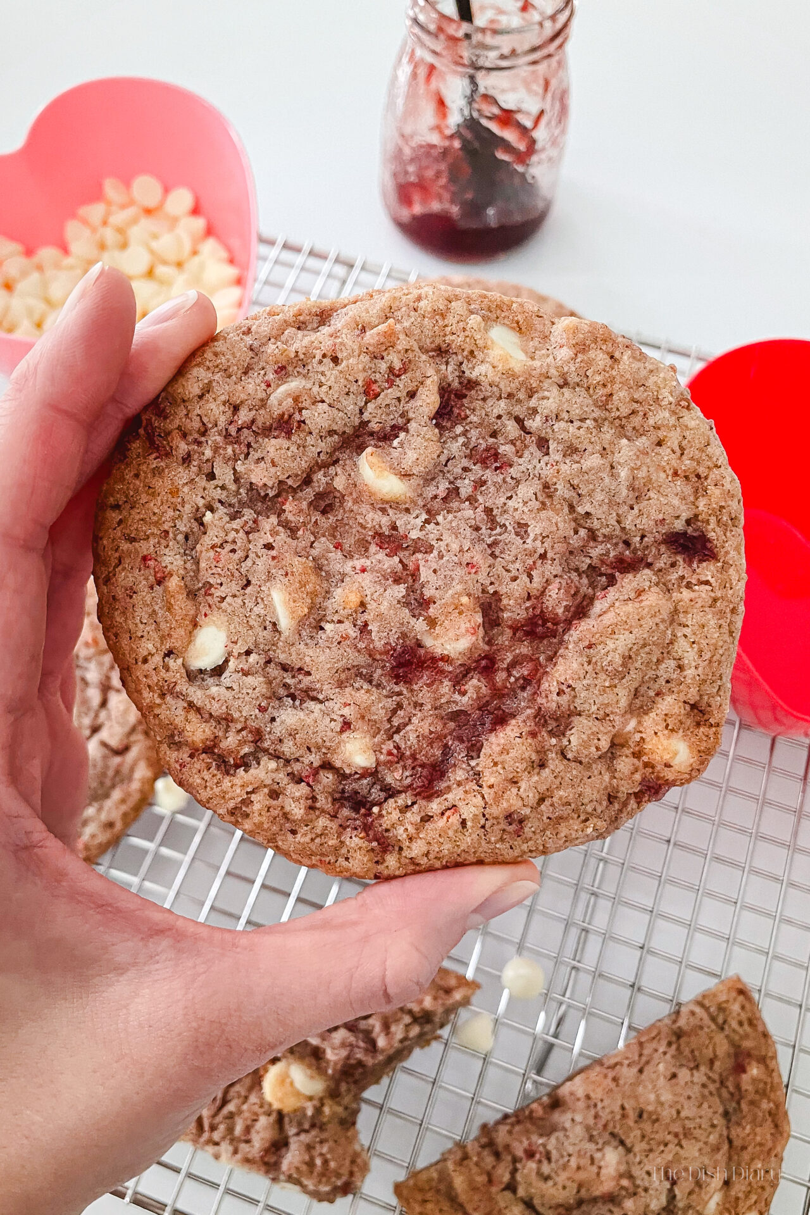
Depth reading at the broken cookie piece at (322,1096)? Use inches. Number only. 12.9
Is pixel (798,950) more in the foreground than pixel (283,94)? Yes
how far is it pixel (283,94) to the broken cookie piece at (322,1096)
Use inches. Number only. 11.9
Pixel (59,268) vs pixel (605,498): is the first one farther from the camera? Yes
